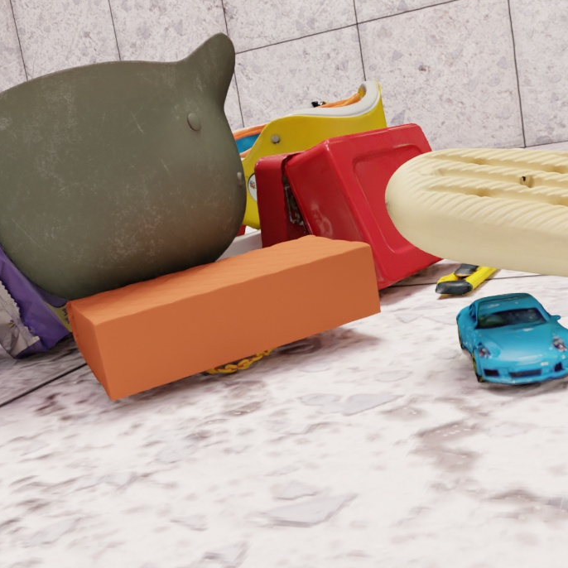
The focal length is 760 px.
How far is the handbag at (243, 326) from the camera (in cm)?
48.3
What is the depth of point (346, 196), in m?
0.57
